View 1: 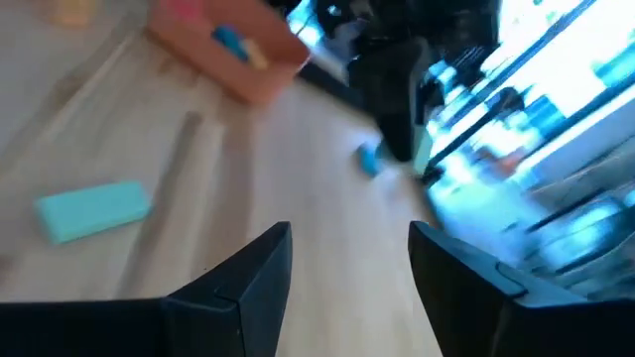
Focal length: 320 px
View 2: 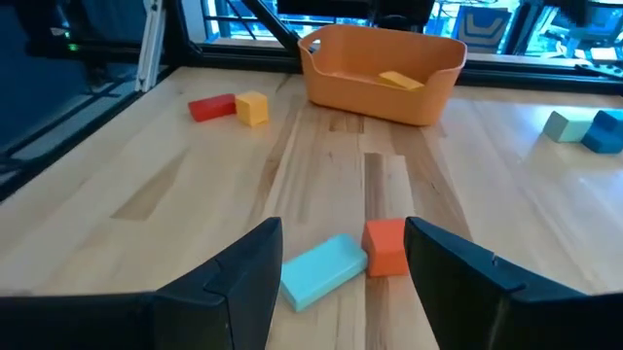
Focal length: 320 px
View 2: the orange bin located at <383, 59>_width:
19 cm.
